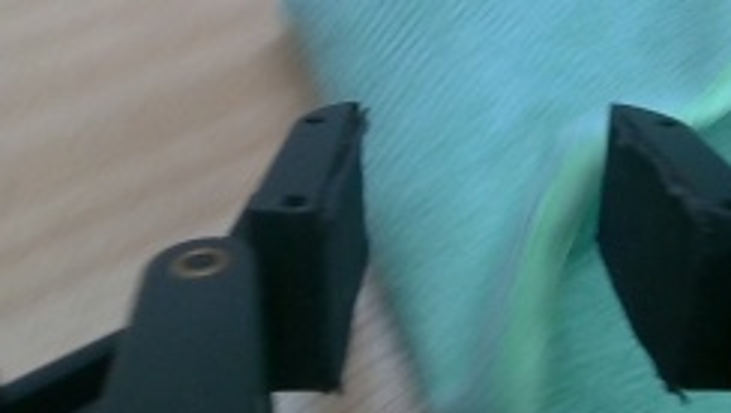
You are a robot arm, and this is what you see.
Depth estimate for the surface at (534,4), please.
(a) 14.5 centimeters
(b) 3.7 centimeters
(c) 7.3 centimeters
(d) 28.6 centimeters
(a) 14.5 centimeters
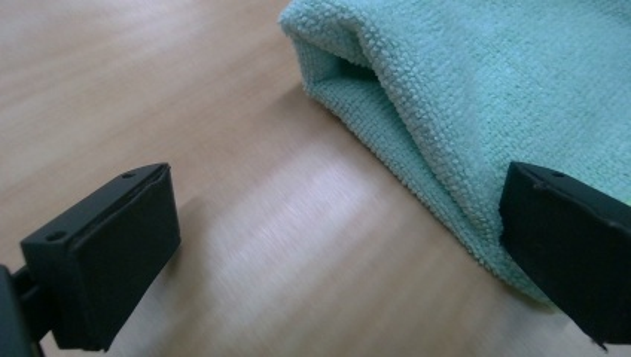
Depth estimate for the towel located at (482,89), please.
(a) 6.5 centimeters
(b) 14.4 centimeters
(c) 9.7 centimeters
(c) 9.7 centimeters
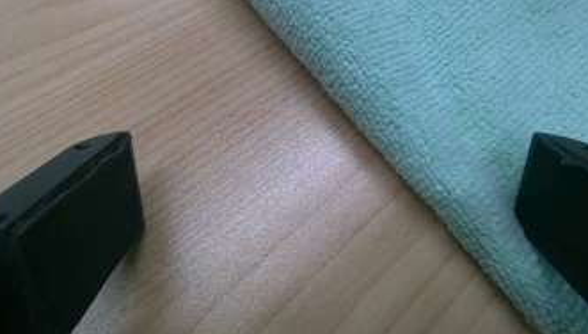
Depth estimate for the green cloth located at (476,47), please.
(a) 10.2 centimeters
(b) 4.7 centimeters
(a) 10.2 centimeters
